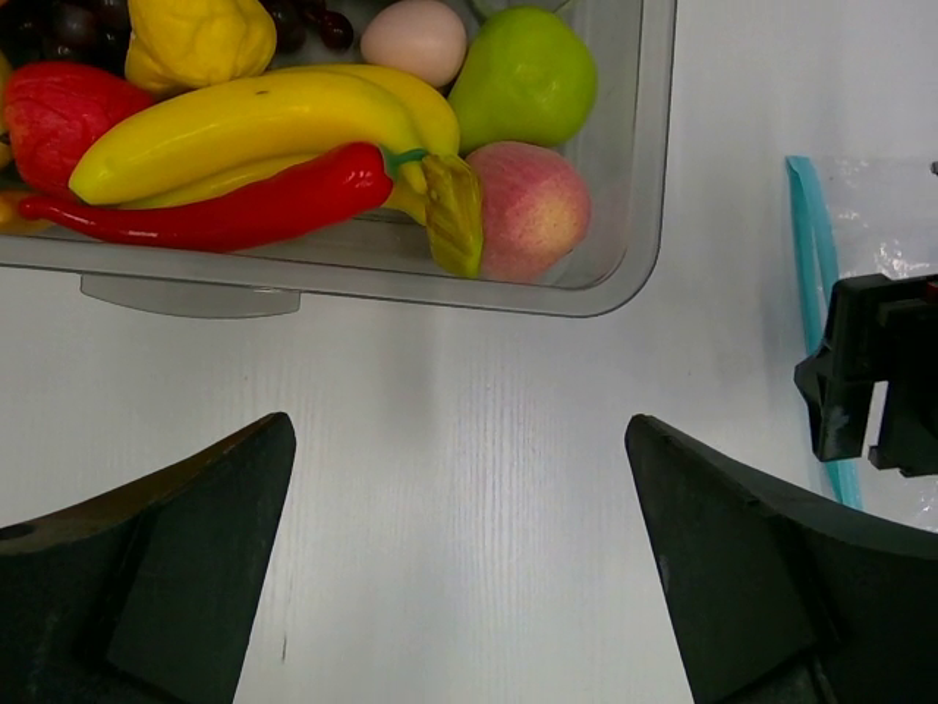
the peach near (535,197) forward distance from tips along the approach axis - 15.8 centimeters
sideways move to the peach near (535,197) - 3.2 centimeters to the right
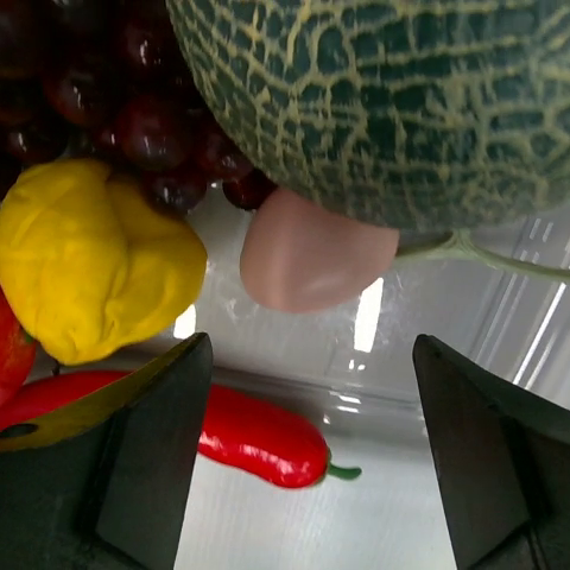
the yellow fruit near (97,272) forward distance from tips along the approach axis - 0.5 centimeters
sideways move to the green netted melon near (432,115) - 1.7 centimeters to the right
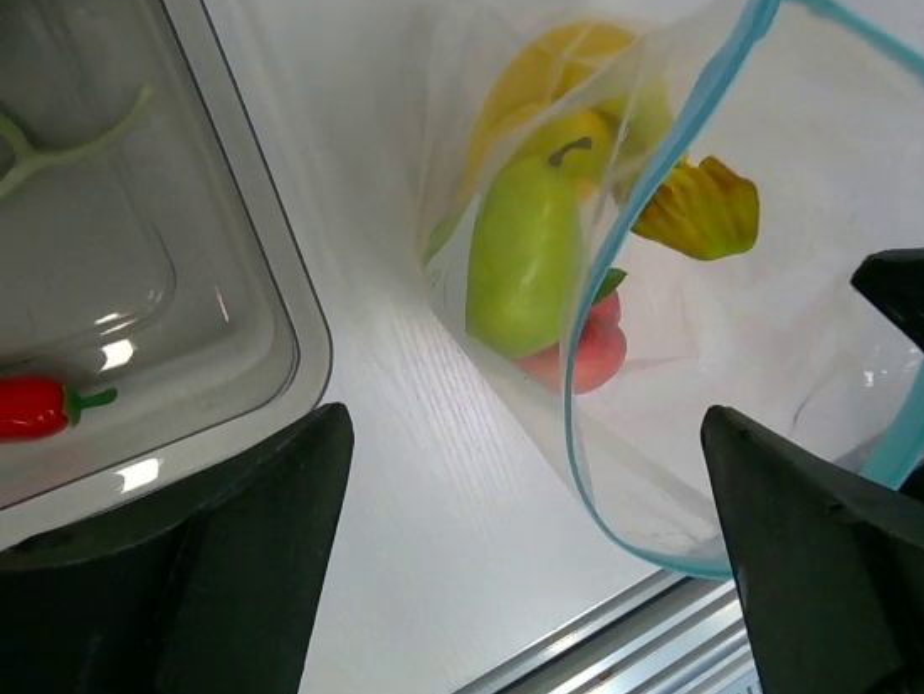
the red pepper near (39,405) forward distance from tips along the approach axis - 8.4 centimeters
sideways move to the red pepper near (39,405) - 22.8 centimeters to the left
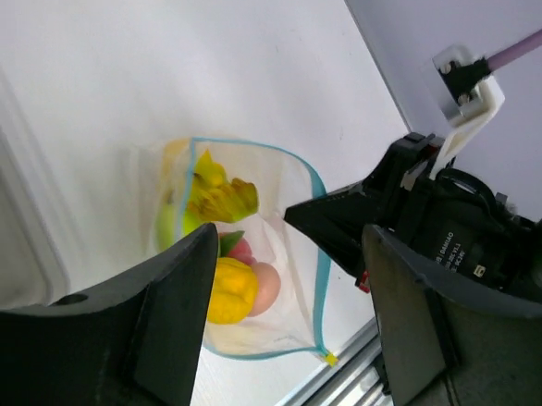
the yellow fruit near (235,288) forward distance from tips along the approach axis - 6.2 centimeters
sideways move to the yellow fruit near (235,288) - 5.6 centimeters to the left
